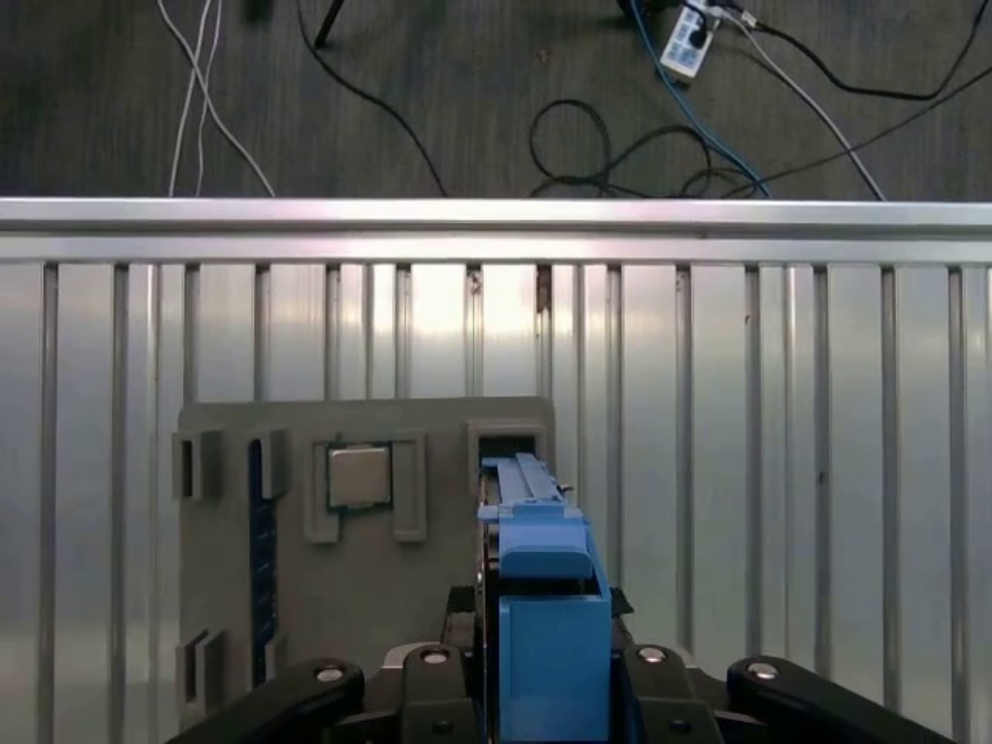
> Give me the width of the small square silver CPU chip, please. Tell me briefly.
About 32 millimeters.
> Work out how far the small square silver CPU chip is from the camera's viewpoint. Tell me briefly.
The camera is 330 millimeters from the small square silver CPU chip.
